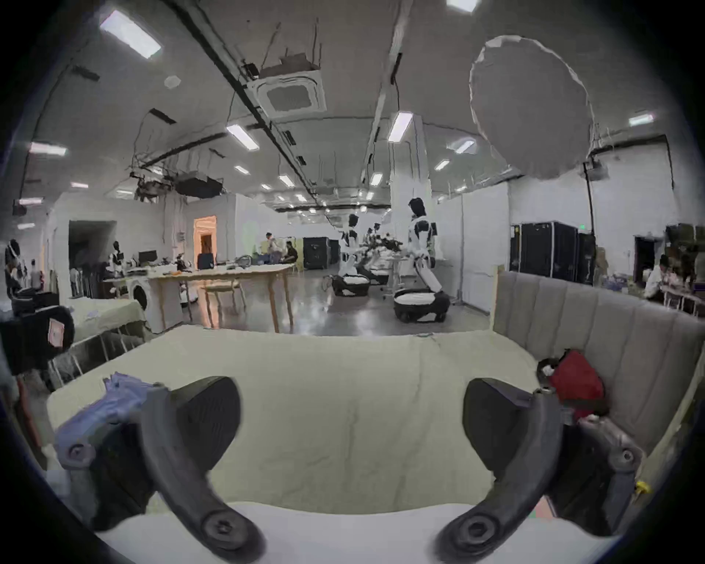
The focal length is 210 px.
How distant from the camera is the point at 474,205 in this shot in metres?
2.588

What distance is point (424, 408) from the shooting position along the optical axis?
51.1 centimetres

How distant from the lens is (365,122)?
17.406 feet

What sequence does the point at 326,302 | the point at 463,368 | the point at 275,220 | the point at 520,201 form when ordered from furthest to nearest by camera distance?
the point at 275,220 → the point at 520,201 → the point at 326,302 → the point at 463,368

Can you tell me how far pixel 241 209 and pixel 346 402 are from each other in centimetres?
745.0

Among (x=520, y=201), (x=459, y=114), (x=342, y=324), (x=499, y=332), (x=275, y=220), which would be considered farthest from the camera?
(x=275, y=220)

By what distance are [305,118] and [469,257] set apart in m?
6.041

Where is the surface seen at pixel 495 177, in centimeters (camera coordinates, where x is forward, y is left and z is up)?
(655.8, -590.5, 433.7)

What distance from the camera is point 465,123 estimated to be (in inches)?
184.74

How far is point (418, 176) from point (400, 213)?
1.273 m

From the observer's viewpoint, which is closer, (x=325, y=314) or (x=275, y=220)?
(x=325, y=314)

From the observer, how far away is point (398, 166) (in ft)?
17.576

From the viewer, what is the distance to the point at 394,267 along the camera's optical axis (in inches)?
165.88

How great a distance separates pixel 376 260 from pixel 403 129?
10.136ft

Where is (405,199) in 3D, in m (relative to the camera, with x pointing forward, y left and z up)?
(5.494, -1.495, 2.344)

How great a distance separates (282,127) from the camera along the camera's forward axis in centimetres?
533.6

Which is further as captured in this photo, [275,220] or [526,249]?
[275,220]

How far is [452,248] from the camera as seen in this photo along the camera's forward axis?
3.266 metres

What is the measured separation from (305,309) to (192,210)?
21.390ft

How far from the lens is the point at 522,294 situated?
0.755m

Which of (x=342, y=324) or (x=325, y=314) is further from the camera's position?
(x=325, y=314)

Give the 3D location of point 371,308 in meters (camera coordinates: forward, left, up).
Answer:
(3.137, -0.293, -0.402)

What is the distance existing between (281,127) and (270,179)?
261.8 cm
